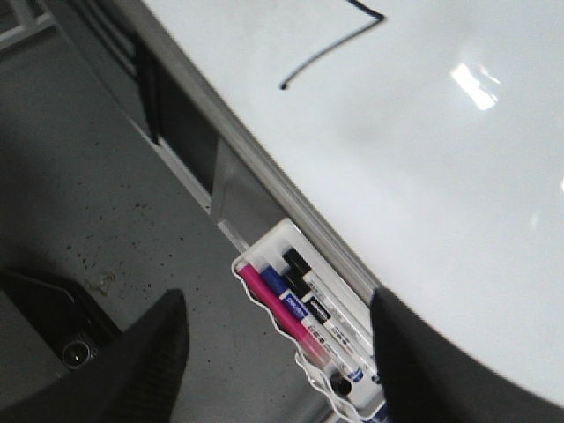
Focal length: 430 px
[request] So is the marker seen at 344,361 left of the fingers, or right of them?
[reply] Right.
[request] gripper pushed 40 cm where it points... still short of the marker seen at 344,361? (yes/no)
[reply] no
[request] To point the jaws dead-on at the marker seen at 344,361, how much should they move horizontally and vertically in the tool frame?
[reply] Right: 6.0 cm / down: 22.3 cm.
